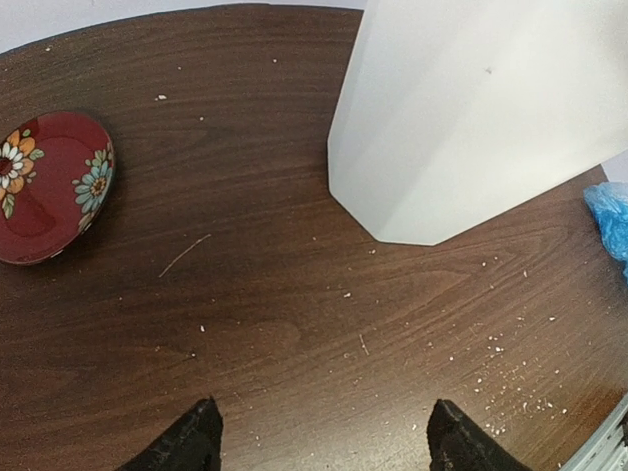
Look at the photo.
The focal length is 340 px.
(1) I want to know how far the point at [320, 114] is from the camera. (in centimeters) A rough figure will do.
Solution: 35 centimeters
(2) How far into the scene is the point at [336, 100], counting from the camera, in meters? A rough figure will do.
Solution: 0.36 meters
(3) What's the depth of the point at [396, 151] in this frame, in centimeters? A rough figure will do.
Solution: 21 centimeters
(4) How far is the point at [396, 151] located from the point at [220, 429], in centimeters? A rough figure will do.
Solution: 18 centimeters
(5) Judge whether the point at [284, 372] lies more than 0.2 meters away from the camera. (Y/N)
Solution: Y
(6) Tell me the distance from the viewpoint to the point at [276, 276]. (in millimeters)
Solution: 272 millimeters
